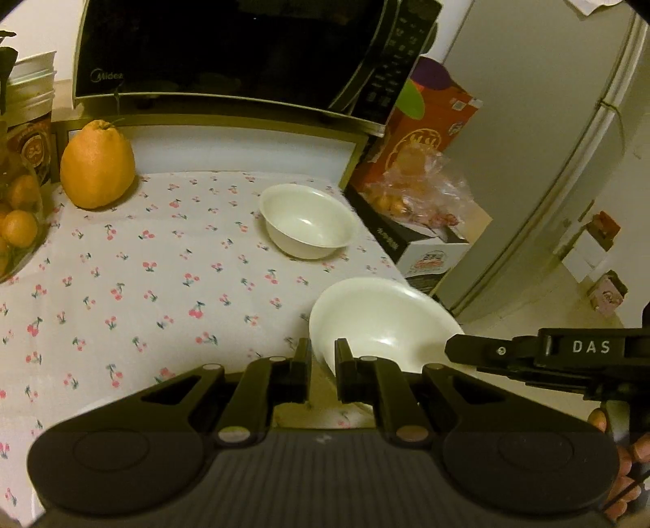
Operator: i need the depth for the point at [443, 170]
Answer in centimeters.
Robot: 63.3 cm
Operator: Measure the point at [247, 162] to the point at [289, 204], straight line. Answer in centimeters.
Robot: 13.6 cm
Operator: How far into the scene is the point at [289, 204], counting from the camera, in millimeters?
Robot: 358 mm
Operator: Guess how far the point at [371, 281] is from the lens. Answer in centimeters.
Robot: 22.3 cm
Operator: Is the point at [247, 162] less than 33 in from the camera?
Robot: yes
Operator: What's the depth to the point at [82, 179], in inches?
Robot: 8.9 in
